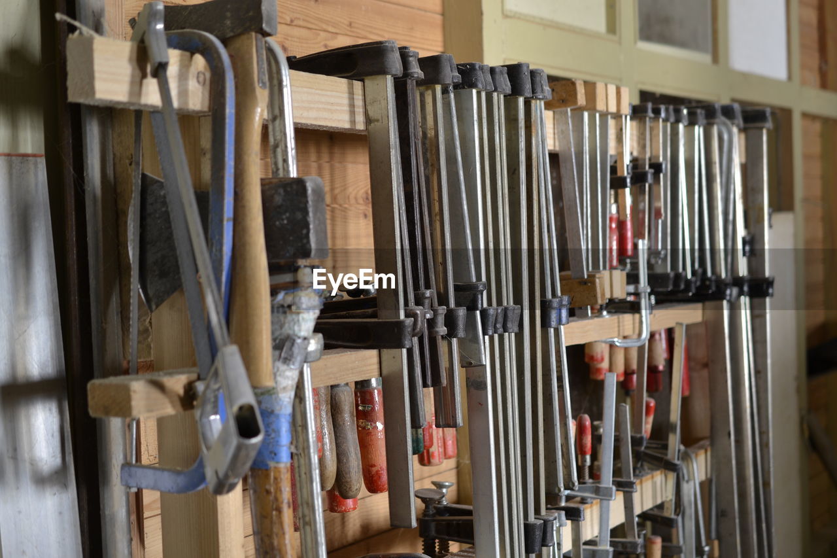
1. Camera distance of the hanging tool at pixel [524, 287]? I need it in m. No need to be exact. Leave out the unit.
1.9
2. Calculate the distance from the wooden beam at pixel [190, 84] to the hanging tool at pixel [524, 287]. I need it in m. No need to be exact. Leave out the unit.
0.7
3. Is it the wooden handle at pixel [248, 216] or the spot at [667, 479] that's farther from the camera?
spot at [667, 479]
4. What is the depth value of the wooden beam at pixel [190, 84]? I need it in m. No need to be exact. Leave out the unit.
1.4
5. What margin of depth does the spot at [497, 45] have over the spot at [9, 122]? I need it in m. No need to be exact. Leave out the unit.
0.7
